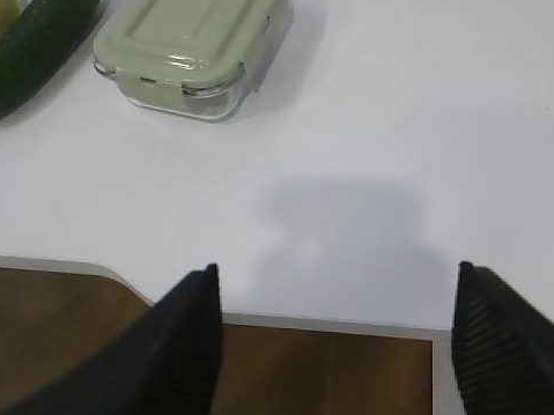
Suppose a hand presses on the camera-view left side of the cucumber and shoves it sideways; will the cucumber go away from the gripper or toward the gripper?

Toward the gripper.

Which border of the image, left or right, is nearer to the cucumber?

Left.

